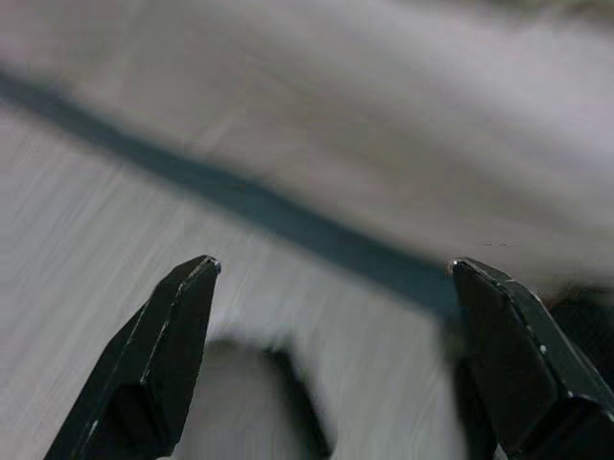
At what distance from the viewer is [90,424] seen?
2.42 inches

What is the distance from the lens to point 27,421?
0.455 m

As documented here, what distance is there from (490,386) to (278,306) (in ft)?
1.618

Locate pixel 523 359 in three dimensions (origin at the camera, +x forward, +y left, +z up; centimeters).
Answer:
(7.5, -3.9, -2.4)

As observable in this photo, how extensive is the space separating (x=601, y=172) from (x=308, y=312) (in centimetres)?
39.7

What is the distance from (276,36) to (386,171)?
14.3 centimetres

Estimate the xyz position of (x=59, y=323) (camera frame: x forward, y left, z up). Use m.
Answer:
(0.492, 0.322, -0.114)

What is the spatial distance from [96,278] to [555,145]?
1.745ft

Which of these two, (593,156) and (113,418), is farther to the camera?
(593,156)

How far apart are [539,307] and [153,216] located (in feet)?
1.811

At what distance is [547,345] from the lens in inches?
2.83

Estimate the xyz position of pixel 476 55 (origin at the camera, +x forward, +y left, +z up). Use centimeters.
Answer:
(24.8, -10.1, 11.2)

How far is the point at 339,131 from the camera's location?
1.116ft

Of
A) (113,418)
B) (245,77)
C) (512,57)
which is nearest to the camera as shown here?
(113,418)

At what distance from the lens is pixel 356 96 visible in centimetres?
30.1

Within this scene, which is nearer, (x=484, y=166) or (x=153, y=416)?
(x=153, y=416)

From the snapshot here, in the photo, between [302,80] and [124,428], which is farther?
[302,80]

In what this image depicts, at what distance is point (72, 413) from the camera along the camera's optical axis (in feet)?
0.199

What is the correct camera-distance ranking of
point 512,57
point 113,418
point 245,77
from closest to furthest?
point 113,418, point 512,57, point 245,77

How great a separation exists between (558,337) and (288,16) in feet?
0.884

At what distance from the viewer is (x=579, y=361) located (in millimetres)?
68

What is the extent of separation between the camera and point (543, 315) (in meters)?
0.077

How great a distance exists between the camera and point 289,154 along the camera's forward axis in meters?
0.400
